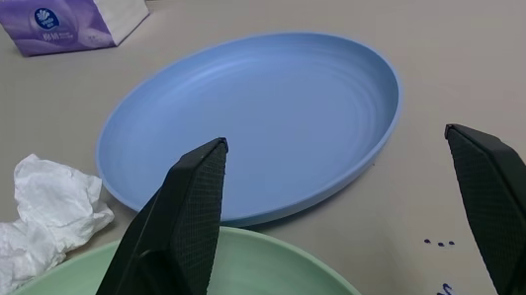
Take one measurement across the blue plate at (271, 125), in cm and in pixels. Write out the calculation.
Actual span: about 18.0 cm
Endpoints: (98, 169), (400, 93)
Span in pixels = sqrt((400 - 98)^2 + (169 - 93)^2) = 311 px
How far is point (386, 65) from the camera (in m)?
0.26
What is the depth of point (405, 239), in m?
0.18
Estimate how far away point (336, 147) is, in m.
0.23
